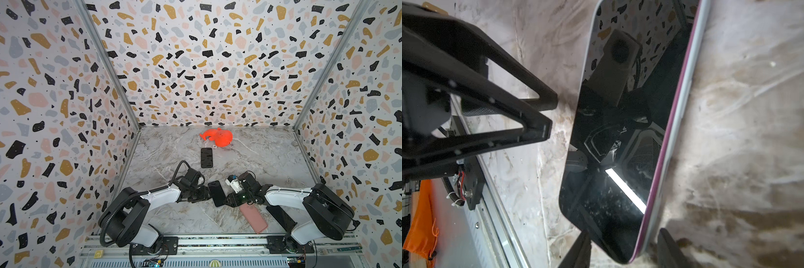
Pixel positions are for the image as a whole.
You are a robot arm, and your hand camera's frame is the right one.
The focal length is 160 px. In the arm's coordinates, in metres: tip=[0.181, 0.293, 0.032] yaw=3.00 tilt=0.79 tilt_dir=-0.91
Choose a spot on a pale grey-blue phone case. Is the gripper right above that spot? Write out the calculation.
Pale grey-blue phone case: pixel (693, 63)
Going straight down, the gripper lands at: (625, 235)
Error right in the picture ≈ 0.039 m
Error up in the picture ≈ 0.089 m
Picture right, in the arm's axes = (cos(yaw), sin(yaw)) = (cos(3.00), sin(3.00)) = (-0.990, 0.141)
Picture up, in the arm's axes = (-sin(yaw), cos(yaw)) = (-0.141, -0.990)
Move = error right × picture right + error up × picture up = 0.039 × (-0.990, 0.141) + 0.089 × (-0.141, -0.990) = (-0.051, -0.083) m
Target = tip + move = (0.181, 0.293) + (-0.051, -0.083) = (0.130, 0.210) m
Length of the move = √((-0.051)² + (-0.083)²) = 0.097 m
Lined up (within 0.02 m)? 0.097 ≥ 0.02, so no
